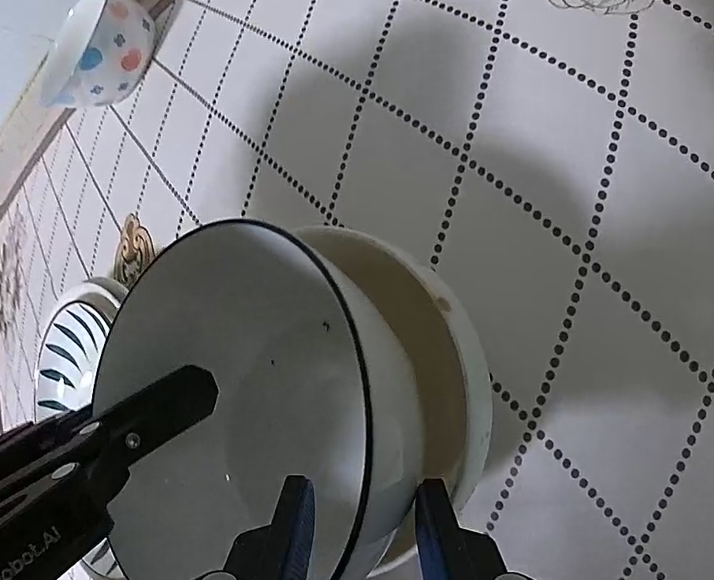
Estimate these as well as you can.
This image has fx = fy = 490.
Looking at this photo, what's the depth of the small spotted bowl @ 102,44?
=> 11 inches
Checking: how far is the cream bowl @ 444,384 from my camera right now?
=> 5 inches
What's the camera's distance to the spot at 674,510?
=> 5 inches
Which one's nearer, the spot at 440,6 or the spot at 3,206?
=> the spot at 440,6
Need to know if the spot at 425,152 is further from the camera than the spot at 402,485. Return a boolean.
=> true
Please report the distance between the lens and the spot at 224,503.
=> 6 inches
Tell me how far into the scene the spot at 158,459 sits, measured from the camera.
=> 6 inches
